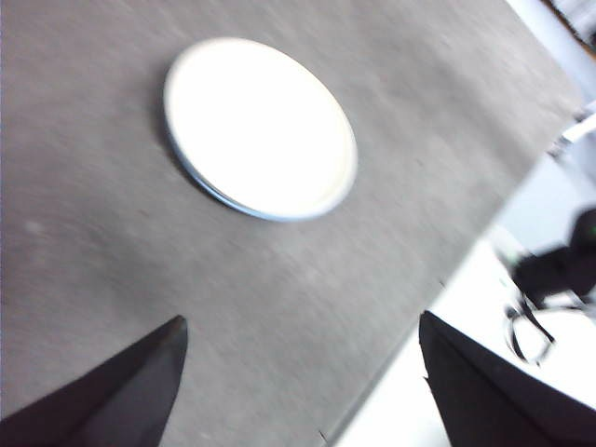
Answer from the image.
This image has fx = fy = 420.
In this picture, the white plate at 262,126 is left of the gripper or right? Left, no doubt.
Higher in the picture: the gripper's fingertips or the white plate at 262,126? In the picture, the white plate at 262,126 appears higher than the gripper's fingertips.
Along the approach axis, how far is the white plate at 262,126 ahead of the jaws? 0.360 meters forward.
